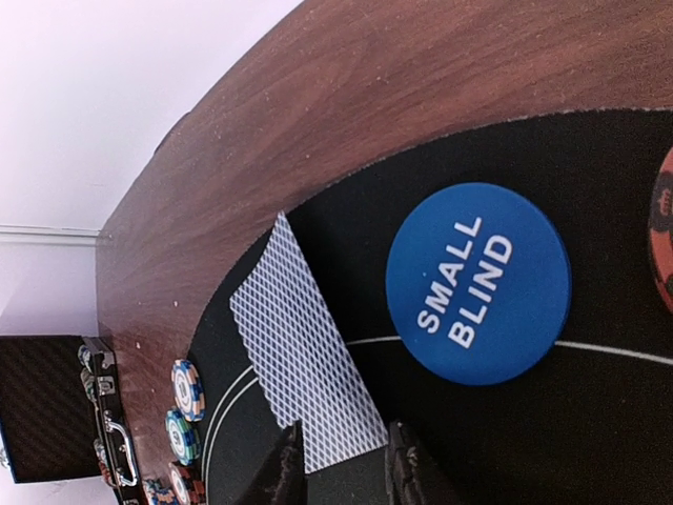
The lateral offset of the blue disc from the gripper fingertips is 29 millimetres to the right.
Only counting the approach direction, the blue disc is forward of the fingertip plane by 7 millimetres.
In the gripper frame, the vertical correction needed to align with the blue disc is 51 millimetres up.
